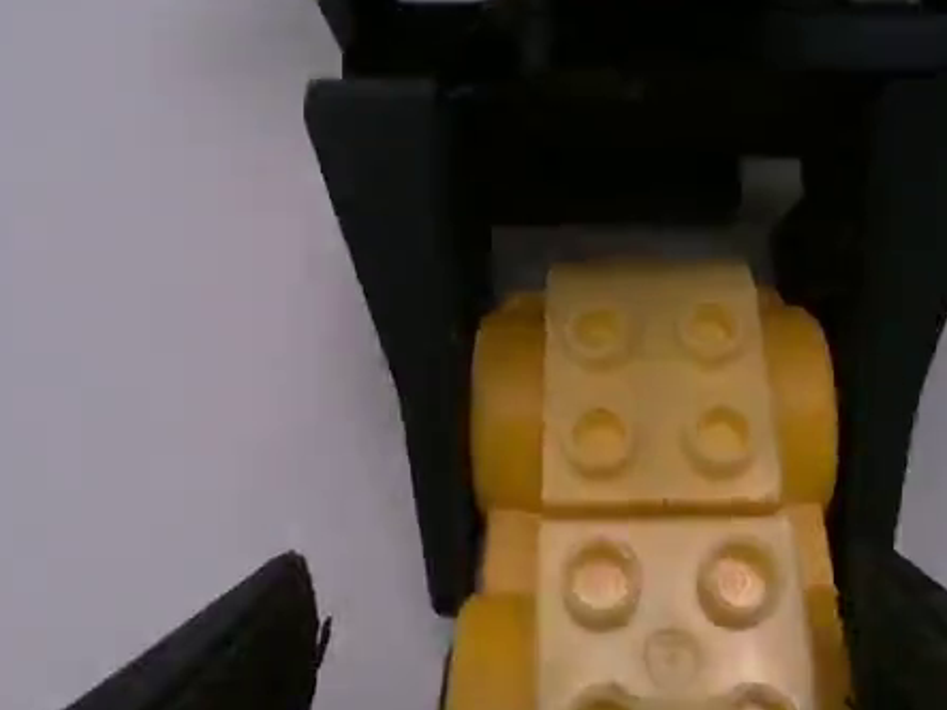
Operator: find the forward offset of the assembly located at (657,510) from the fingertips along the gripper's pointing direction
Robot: 1.3 centimetres
